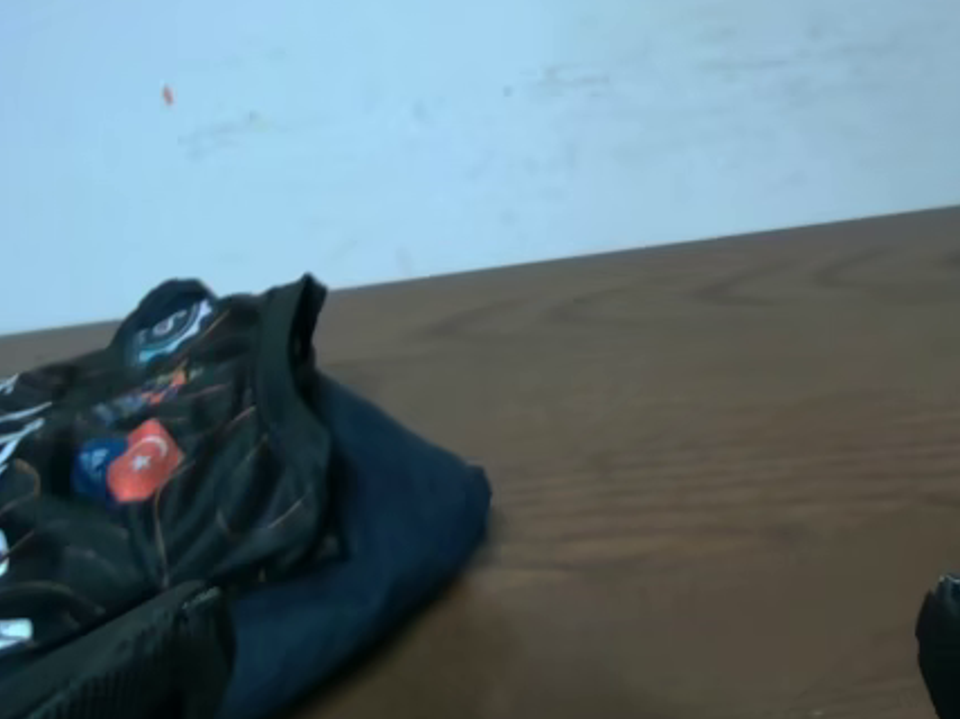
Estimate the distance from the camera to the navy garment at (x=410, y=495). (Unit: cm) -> Roughly 29.2 centimeters
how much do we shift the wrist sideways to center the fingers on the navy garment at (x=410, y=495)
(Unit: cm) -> Left by 6.7 centimeters
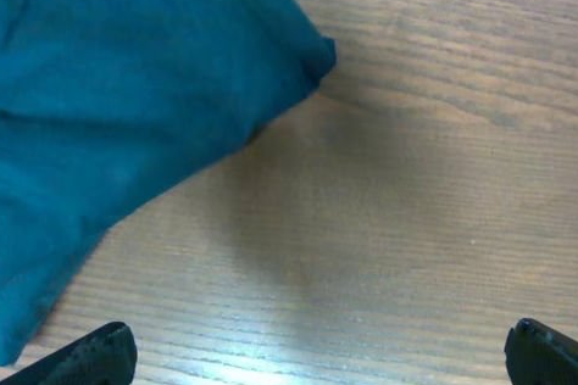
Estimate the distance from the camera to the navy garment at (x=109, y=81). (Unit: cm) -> Roughly 20.0 centimeters
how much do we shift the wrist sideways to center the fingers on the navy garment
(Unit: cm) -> Left by 10.8 centimeters
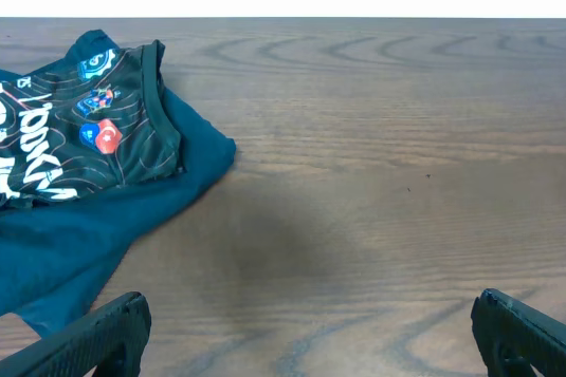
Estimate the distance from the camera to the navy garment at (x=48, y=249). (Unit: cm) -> Roughly 28.9 centimeters
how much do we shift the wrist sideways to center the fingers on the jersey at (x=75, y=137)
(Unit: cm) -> Left by 22.8 centimeters
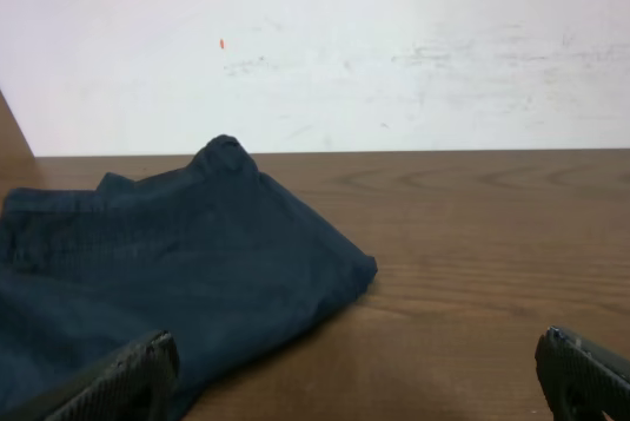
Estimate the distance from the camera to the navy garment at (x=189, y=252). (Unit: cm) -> Roughly 29.8 centimeters
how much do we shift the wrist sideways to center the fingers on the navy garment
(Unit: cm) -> Left by 13.2 centimeters
